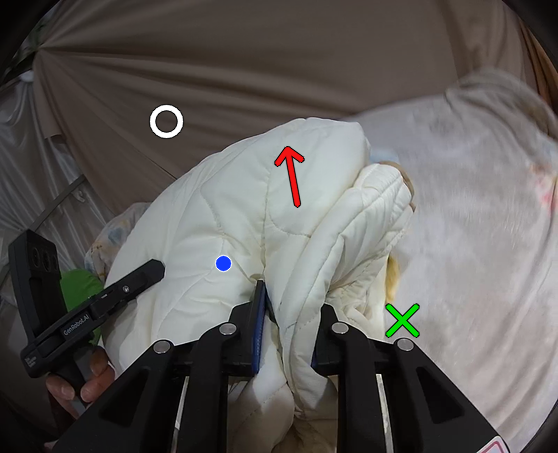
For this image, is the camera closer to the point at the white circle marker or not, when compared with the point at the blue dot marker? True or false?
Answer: False.
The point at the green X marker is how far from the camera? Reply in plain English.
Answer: It's 197 mm away.
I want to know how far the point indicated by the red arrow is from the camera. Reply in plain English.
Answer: Approximately 140 mm.
